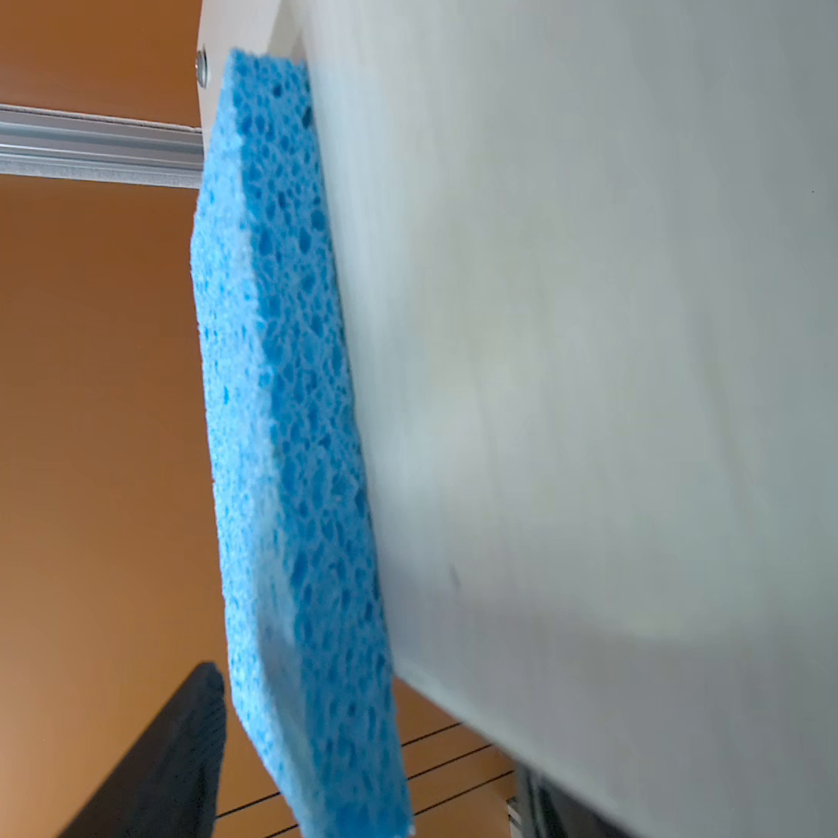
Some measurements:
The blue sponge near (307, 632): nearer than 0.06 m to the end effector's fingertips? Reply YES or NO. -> YES
